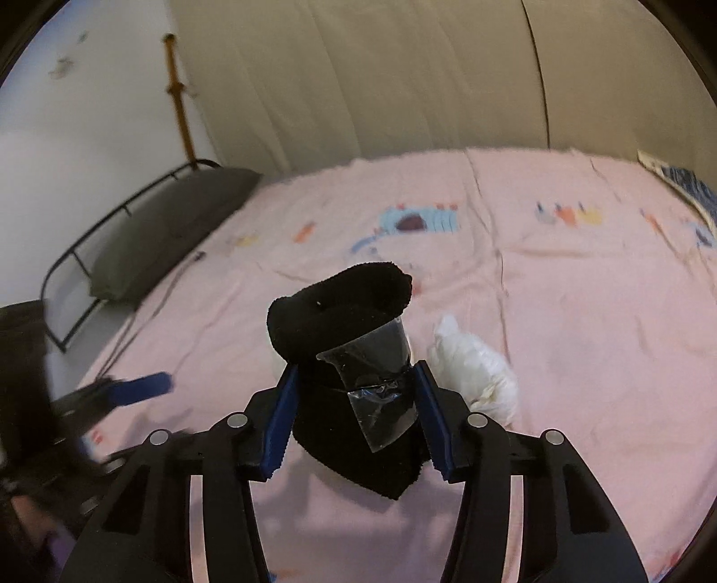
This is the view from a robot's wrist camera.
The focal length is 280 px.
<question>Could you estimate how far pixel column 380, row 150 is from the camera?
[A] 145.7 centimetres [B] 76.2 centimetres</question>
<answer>B</answer>
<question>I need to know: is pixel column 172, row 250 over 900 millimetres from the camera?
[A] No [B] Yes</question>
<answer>A</answer>
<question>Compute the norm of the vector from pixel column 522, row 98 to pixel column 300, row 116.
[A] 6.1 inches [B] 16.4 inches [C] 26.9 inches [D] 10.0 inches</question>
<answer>C</answer>
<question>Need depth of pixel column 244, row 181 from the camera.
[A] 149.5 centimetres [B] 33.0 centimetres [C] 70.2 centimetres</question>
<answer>C</answer>
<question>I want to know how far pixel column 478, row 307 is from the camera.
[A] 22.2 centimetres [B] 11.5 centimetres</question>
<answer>A</answer>
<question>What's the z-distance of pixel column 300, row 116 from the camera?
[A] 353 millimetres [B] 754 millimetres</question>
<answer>B</answer>
